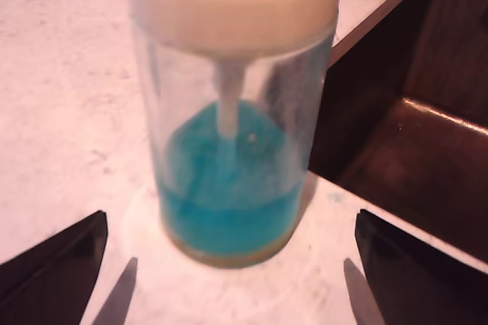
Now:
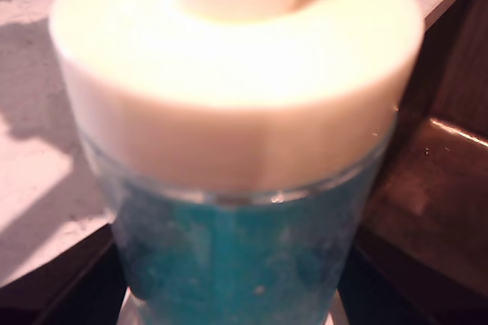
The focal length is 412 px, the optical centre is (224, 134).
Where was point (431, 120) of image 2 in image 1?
[403, 99]
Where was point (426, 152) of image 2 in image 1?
[399, 128]
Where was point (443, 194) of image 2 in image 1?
[414, 164]
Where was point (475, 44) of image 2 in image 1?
[440, 28]
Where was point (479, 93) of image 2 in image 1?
[445, 72]
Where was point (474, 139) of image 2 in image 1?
[443, 115]
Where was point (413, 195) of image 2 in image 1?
[388, 166]
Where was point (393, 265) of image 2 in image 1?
on the gripper
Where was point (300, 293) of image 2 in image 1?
[273, 144]
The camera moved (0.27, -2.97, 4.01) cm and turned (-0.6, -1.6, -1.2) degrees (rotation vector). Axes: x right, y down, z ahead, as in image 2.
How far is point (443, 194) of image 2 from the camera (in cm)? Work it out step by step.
Match in image 1: (414, 164)
Lens distortion: small
Without the rotation = (414, 164) rotated by (0.6, 1.6, 1.2) degrees = (427, 164)
Shift in y = 164 - 194 = -30 px
Pixels from centre = 164 - 134 = 30 px
Depth = (focal length * move down - pixels from centre * move ahead) / shift = (412 * (-2.97) - 30 * 4.01) / (-30) = (-1223.64 - 120.3) / (-30) = -1343.94 / (-30) = 44.8 cm
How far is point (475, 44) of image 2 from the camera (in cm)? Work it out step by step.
Match in image 1: (440, 28)
Lens distortion: small
Without the rotation = (440, 28) rotated by (0.6, 1.6, 1.2) degrees = (458, 26)
Shift in y = 26 - 44 = -18 px
Pixels from centre = 26 - 134 = -108 px
Depth = (focal length * move down - pixels from centre * move ahead) / shift = (412 * (-2.97) - (-108) * 4.01) / (-18) = (-1223.64 - (-433.08)) / (-18) = -790.56 / (-18) = 43.9 cm
